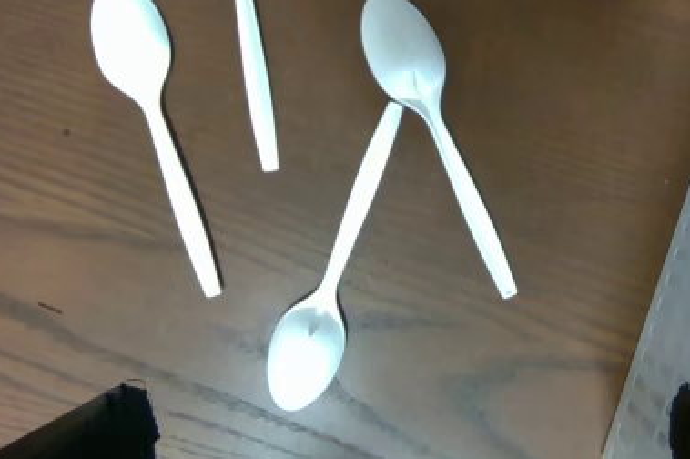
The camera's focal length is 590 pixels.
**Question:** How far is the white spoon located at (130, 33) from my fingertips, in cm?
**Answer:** 26.9cm.

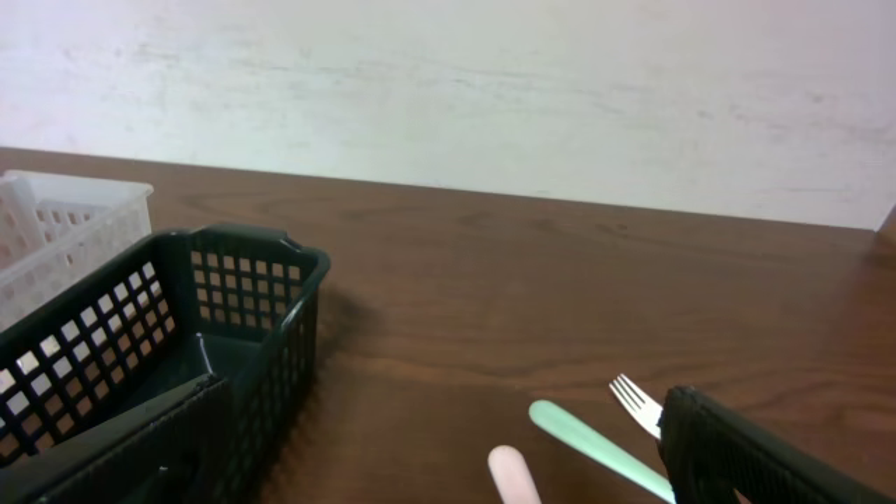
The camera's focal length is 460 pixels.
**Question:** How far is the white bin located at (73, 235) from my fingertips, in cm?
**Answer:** 31.5cm.

